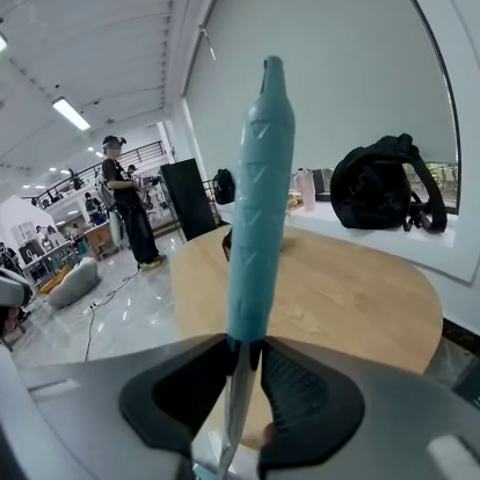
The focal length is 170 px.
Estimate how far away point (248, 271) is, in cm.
7.9
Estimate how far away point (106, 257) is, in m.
3.320
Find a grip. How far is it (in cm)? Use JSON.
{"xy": [259, 213], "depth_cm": 7.3}
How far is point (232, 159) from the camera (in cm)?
198.8
